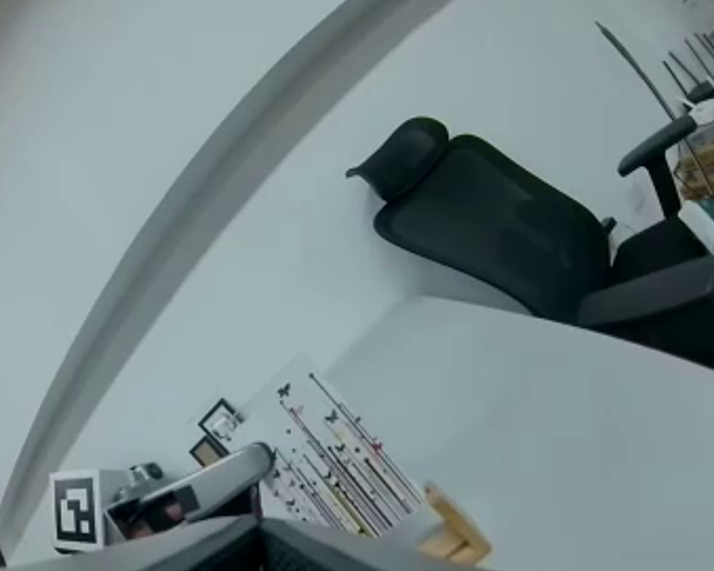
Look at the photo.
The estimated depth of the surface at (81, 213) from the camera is 80.4 centimeters.
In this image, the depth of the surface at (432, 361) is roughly 51.2 centimeters.
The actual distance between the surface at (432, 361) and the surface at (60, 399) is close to 144.4 centimeters.
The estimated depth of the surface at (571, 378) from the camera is 26.9 centimeters.
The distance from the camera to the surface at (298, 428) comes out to 21.7 centimeters.
